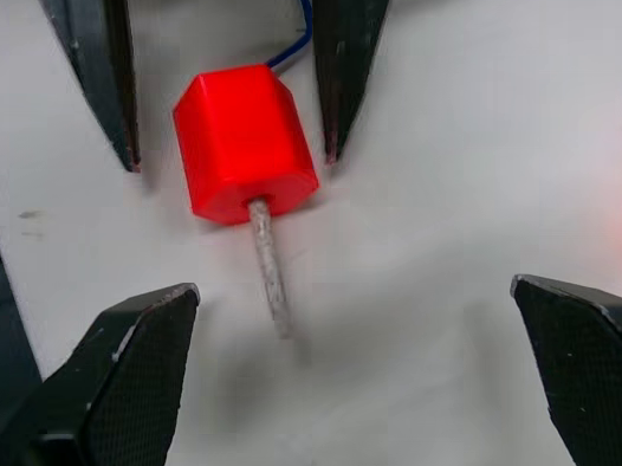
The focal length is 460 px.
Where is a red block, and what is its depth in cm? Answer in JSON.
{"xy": [243, 142], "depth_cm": 10.7}
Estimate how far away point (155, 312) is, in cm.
7.8
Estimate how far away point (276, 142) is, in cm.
10.8
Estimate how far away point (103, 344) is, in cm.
6.8
